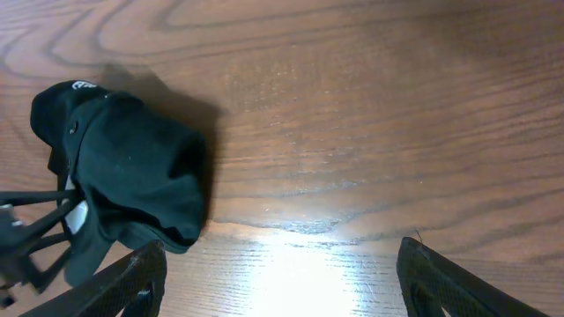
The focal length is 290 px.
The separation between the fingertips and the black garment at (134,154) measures 8.5 inches.
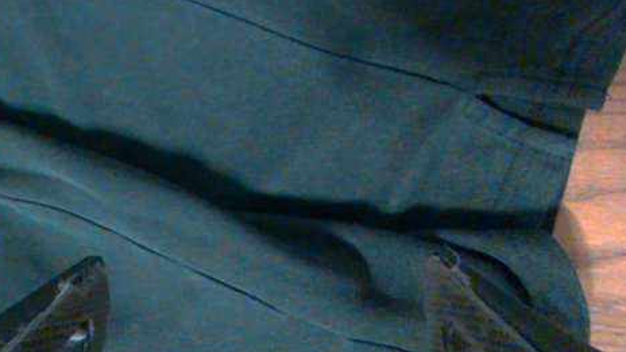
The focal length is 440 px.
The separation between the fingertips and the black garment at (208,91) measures 5.0 inches.
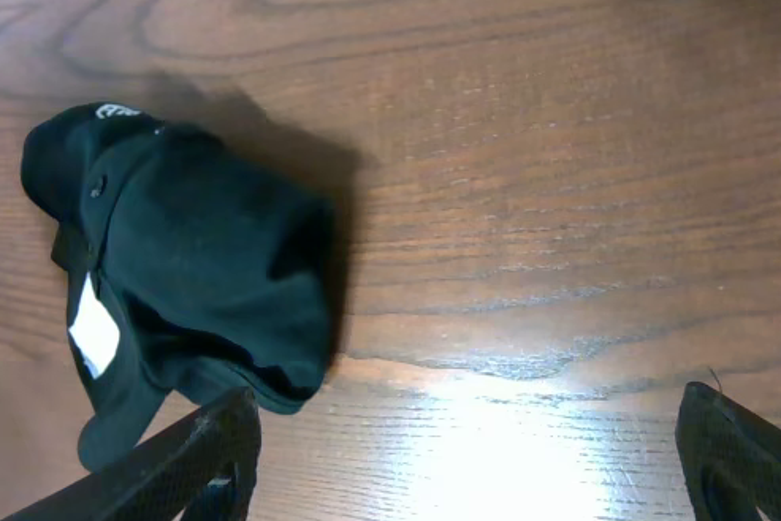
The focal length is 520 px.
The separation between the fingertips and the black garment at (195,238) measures 8.6 inches.
